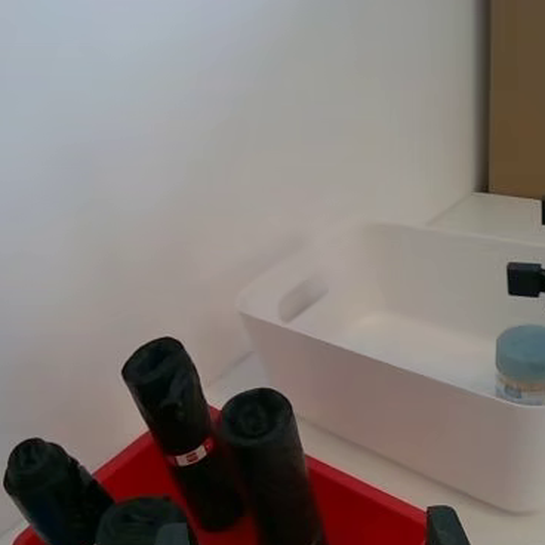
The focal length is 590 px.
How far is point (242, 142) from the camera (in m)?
0.567
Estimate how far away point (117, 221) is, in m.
0.493
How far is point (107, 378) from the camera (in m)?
0.526
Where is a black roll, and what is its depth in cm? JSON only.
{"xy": [256, 425], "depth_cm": 30.7}
